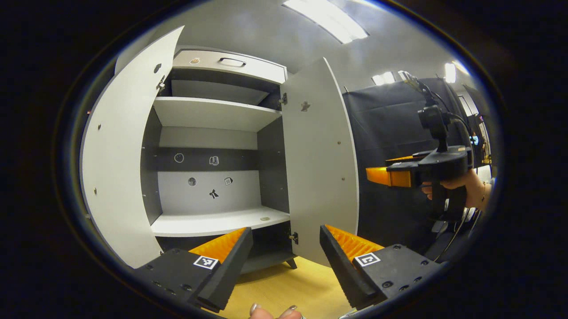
For pixel (288,128) and pixel (223,153), whose distance to the camera is larger?
A) pixel (288,128)
B) pixel (223,153)
Answer: B)
In terms of distance from the camera, does pixel (230,67) exceed pixel (273,99)?
A) Yes
B) No
Answer: B)
Let me check the distance from pixel (230,67) to pixel (223,153).
A) 43.8 cm
B) 20.9 cm
Answer: A)
